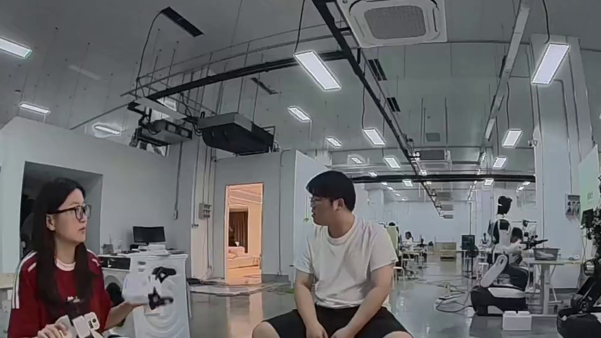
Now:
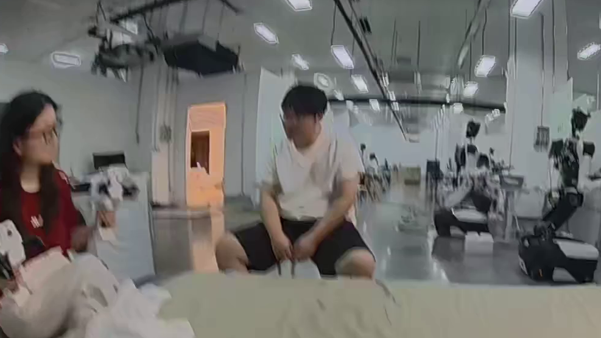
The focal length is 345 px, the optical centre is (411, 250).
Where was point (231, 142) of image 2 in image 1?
[269, 221]
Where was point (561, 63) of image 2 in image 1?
[585, 127]
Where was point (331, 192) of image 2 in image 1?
[365, 281]
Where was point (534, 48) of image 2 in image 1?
[558, 115]
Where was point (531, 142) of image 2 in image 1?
[563, 211]
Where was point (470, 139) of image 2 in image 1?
[502, 214]
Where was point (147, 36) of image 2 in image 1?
[184, 114]
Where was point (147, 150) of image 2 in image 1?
[186, 225]
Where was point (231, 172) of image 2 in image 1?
[268, 250]
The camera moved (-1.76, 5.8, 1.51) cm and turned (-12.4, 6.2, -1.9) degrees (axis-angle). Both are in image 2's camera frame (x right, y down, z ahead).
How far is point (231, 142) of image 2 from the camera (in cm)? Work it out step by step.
Match in image 1: (269, 221)
Lens distortion: too large to triangulate
Depth: about 637.6 cm
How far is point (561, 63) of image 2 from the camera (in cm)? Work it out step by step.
Match in image 1: (585, 127)
Lens distortion: too large to triangulate
Depth: about 535.8 cm
